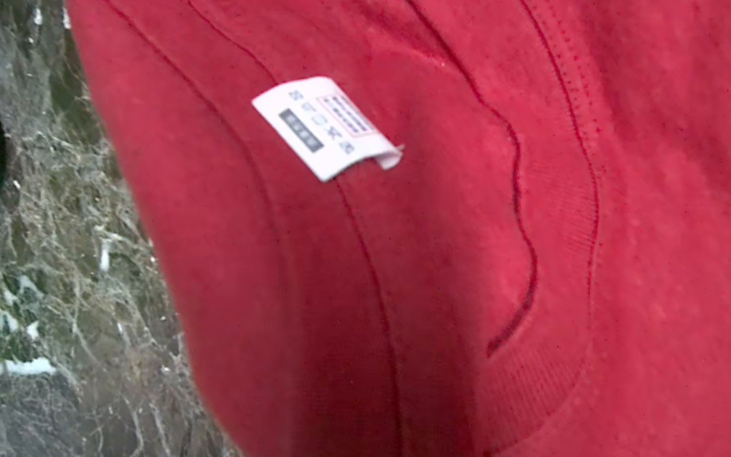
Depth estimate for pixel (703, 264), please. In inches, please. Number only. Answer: 4.0
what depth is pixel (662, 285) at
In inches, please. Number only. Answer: 4.1
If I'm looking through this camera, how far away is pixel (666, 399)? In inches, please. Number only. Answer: 4.2
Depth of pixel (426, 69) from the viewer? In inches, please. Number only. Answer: 4.8
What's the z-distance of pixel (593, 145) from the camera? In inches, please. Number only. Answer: 4.2
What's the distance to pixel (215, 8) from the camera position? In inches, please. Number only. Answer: 5.0
